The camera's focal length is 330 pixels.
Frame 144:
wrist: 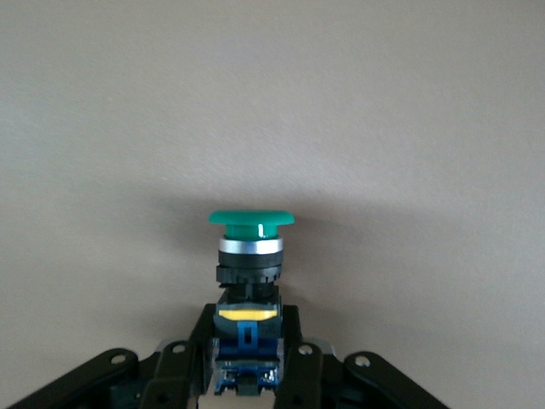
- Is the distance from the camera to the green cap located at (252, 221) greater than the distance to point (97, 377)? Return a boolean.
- True
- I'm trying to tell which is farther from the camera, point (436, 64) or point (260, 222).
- Point (436, 64) lies farther out.
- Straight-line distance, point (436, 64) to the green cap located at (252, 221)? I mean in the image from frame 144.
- 130 mm
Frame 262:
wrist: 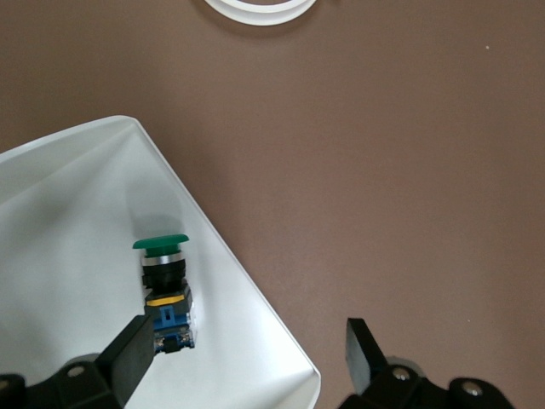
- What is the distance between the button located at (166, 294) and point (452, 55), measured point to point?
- Around 412 mm, point to point.
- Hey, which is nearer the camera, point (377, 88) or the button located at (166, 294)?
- the button located at (166, 294)
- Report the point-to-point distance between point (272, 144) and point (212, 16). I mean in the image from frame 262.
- Estimated: 152 mm.
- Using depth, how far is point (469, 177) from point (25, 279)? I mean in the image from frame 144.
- It comes to 250 mm.
